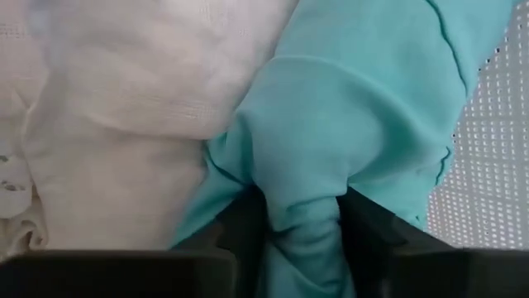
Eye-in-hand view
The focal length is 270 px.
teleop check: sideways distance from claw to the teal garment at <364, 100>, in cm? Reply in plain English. I need to move sideways to line up with the teal garment at <364, 100>, and the move is 1.9 cm right.
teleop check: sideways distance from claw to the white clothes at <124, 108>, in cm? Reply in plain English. I need to move sideways to line up with the white clothes at <124, 108>, and the move is 5.4 cm left.
